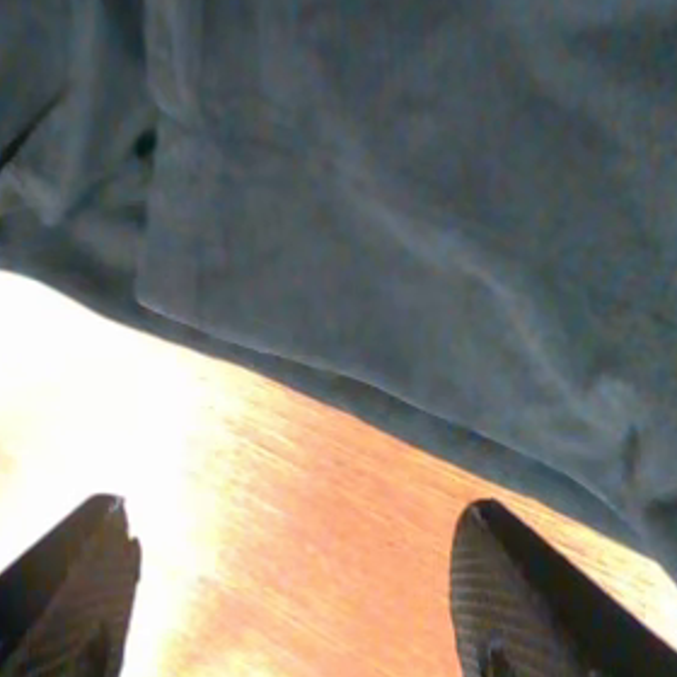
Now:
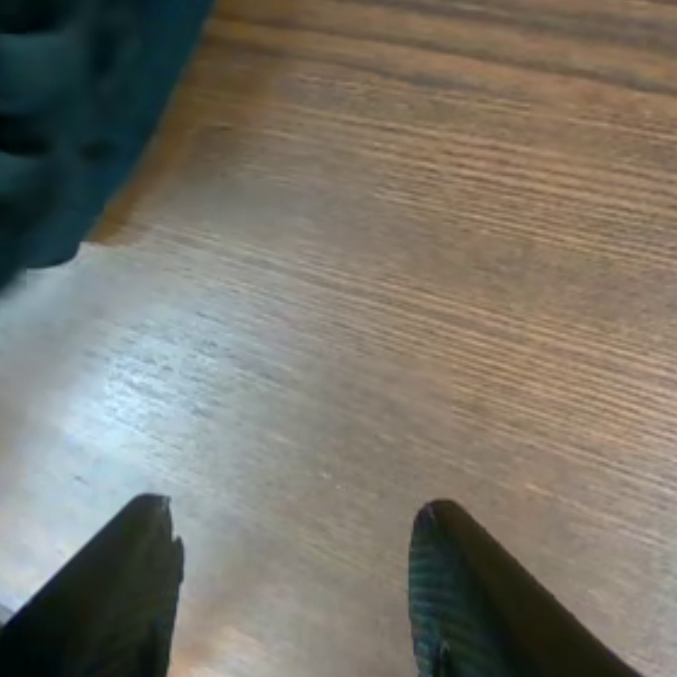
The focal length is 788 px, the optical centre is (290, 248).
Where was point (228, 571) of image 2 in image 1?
[202, 635]
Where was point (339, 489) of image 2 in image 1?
[322, 563]
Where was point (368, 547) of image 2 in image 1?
[345, 624]
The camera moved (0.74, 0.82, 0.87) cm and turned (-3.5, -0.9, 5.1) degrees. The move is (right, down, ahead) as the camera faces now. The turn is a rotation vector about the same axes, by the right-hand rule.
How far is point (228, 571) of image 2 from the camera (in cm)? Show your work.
Match in image 1: (202, 635)
Lens distortion: small
Corrected for the turn = (202, 635) rotated by (3.5, 0.9, -5.1) degrees = (248, 582)
Shift in x = 248 - 228 = 20 px
Pixels from centre = 248 - 290 = -42 px
Depth = (focal length × move right - pixels from centre × move ahead) / shift = (788 × 0.74 - (-42) × 0.87) / 20 = (583.12 - (-36.54)) / 20 = 619.66 / 20 = 31.0 cm
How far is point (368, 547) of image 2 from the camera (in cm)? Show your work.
Match in image 1: (345, 624)
Lens distortion: small
Corrected for the turn = (345, 624) rotated by (3.5, 0.9, -5.1) degrees = (386, 560)
Shift in x = 386 - 368 = 18 px
Pixels from centre = 386 - 290 = 96 px
Depth = (focal length × move right - pixels from centre × move ahead) / shift = (788 × 0.74 - 96 × 0.87) / 18 = (583.12 - 83.52) / 18 = 499.6 / 18 = 27.8 cm
